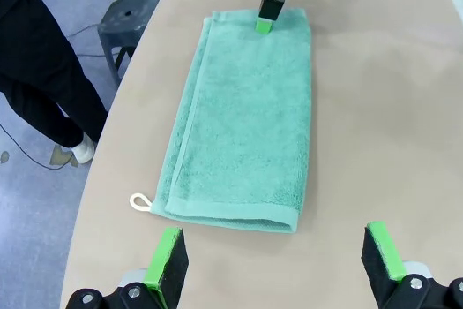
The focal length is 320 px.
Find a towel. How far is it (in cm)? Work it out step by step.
Pixel: (250, 123)
Edges: (179, 107), (310, 124)
Size in pixels = √((310 − 179)² + (124 − 107)²) = 132 px
Actual size ≈ 17.9 cm
Depth = focal length × actual size ÷ size in pixels = 320 × 17.9 ÷ 132 = 43.4 cm
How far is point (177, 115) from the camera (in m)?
0.417
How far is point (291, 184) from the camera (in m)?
0.360
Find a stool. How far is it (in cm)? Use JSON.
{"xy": [126, 20], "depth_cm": 121.5}
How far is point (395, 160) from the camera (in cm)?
38.9
